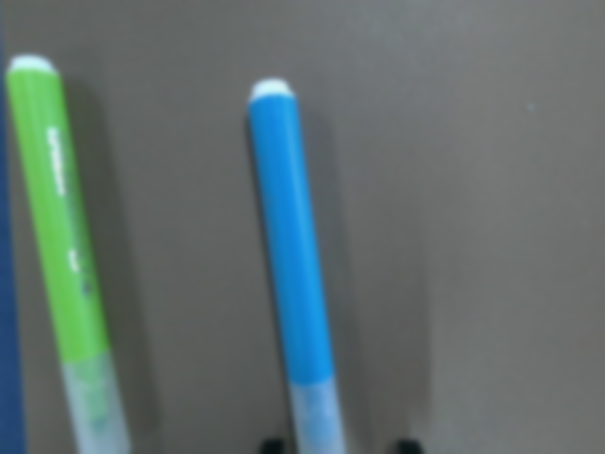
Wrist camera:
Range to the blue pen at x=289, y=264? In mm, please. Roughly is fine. Approximately 136 millimeters.
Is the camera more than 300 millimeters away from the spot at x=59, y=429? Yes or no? no
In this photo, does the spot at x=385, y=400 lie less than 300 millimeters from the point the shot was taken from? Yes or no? yes
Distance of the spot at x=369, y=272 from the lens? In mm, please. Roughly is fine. I'd say 152 millimeters.
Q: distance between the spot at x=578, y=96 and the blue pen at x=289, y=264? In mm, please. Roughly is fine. Close to 117 millimeters.
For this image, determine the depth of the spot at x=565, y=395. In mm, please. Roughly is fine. About 154 millimeters from the camera.
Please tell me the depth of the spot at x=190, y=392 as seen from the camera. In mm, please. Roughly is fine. About 149 millimeters from the camera.
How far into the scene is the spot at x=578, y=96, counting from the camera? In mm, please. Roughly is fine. About 153 millimeters from the camera.
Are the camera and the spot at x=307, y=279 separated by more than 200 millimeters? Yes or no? no
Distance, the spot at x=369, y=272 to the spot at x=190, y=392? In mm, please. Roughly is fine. It's about 74 millimeters.
